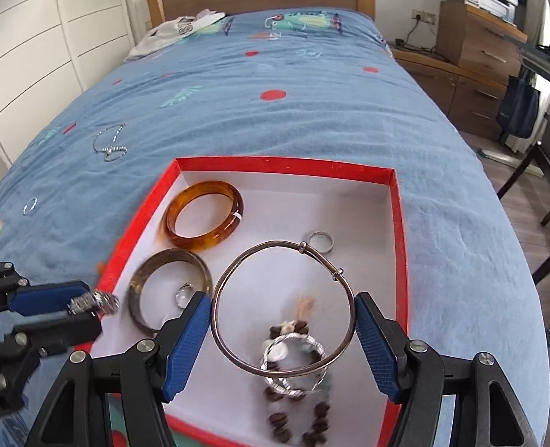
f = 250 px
> Distance of the point at 89,163 relative to the point at 229,414? Use centimetres.
About 39.9 centimeters.
> Of the point at 471,280 and the point at 229,414, which sits deeper in the scene?
The point at 471,280.
> Distance, the point at 433,293 to the point at 350,188? Use centimetres.
About 10.7 centimeters.
> Is it more than 15 centimeters from the camera to the point at 89,163?
Yes.
> How far into the scene is the point at 350,188, counting from the camera? Use centimetres.
About 20.0 centimeters.
